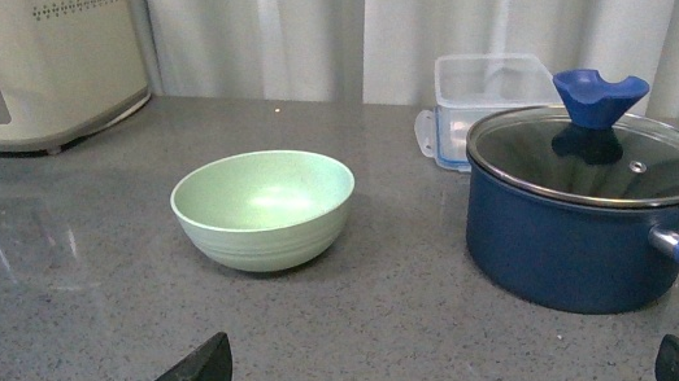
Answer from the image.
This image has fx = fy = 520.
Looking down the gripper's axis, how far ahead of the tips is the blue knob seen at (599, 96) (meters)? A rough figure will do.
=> 0.25 m
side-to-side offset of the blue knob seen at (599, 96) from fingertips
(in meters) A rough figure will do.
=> 0.12 m right
